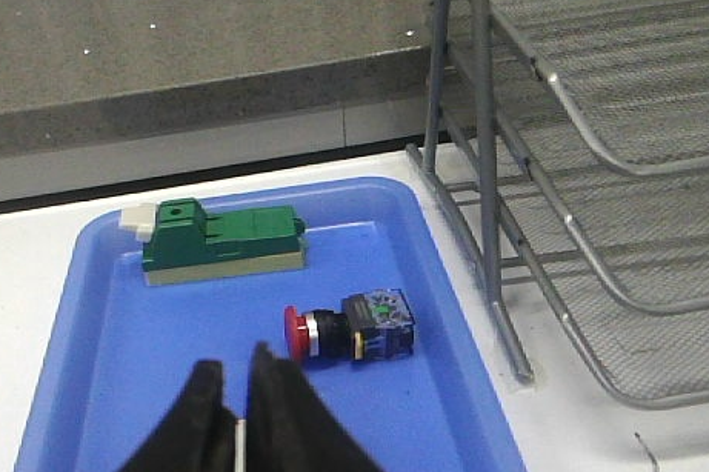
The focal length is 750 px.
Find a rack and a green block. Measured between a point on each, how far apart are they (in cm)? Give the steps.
Rack: pixel (588, 22), depth ≈ 46.2 cm
Green block: pixel (194, 243), depth ≈ 53.9 cm
Offset in the image plane ≈ 28.0 cm
Depth offset = 53.9 − 46.2 = 7.7 cm
Distance = √(offset in the image plane² + depth offset²) = √(28.0² + 7.7²) = 29.0 cm
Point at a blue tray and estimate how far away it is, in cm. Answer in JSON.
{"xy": [129, 337], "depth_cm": 51.8}
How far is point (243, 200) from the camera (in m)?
0.58
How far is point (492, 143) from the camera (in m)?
0.44
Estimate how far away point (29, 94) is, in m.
0.65
